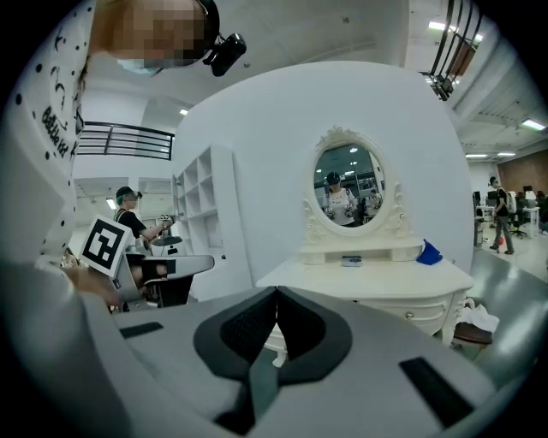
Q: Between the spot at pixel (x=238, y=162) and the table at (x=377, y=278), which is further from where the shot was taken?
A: The spot at pixel (x=238, y=162)
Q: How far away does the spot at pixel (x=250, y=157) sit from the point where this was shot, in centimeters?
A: 112.2 cm
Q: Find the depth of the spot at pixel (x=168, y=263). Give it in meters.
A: 0.140 m
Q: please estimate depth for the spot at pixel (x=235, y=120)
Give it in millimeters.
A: 1189 mm
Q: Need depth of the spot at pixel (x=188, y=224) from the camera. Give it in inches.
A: 55.6 in
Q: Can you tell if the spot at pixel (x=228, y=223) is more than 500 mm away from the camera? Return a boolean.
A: True
